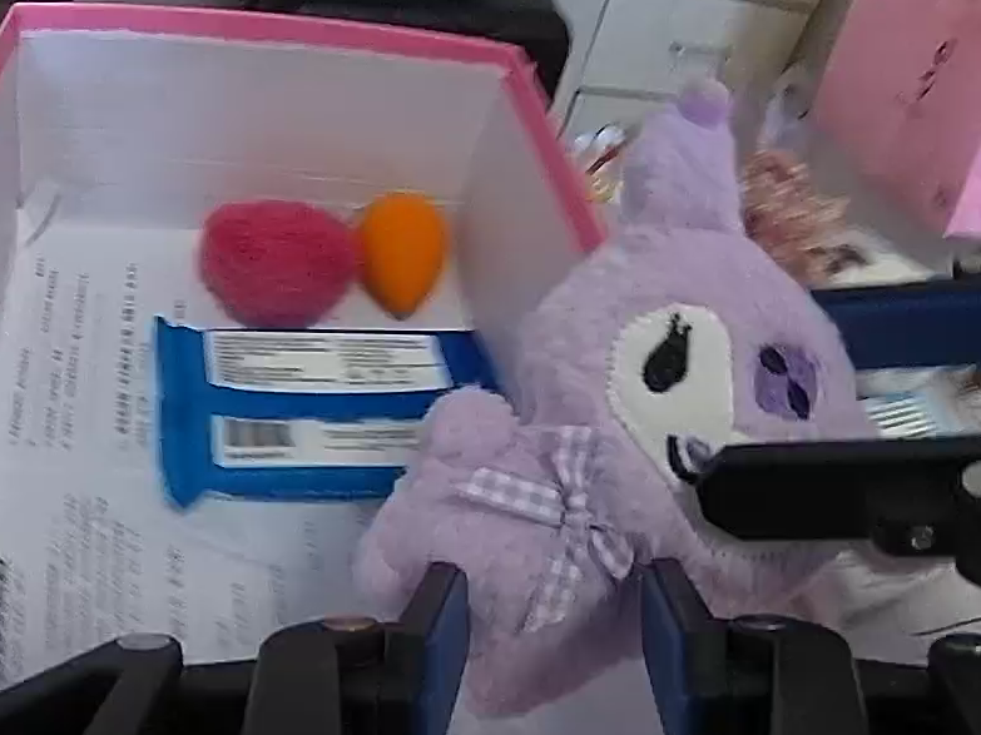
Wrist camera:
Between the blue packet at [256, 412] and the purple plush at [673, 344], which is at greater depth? blue packet
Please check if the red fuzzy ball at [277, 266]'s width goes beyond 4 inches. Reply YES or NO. NO
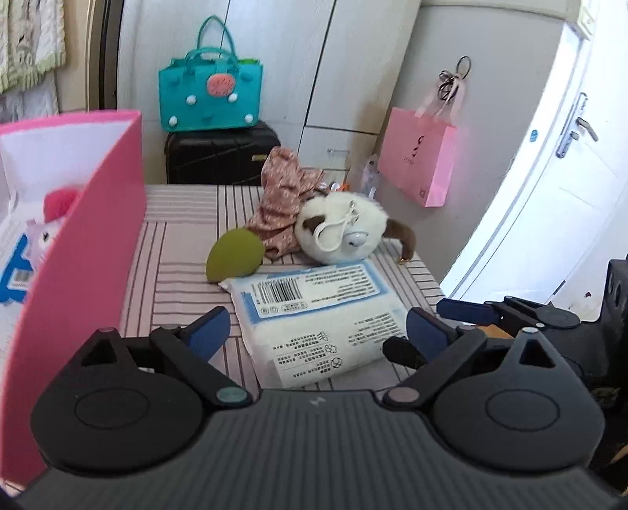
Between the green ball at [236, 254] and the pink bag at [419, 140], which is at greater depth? pink bag
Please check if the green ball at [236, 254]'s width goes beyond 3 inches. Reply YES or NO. NO
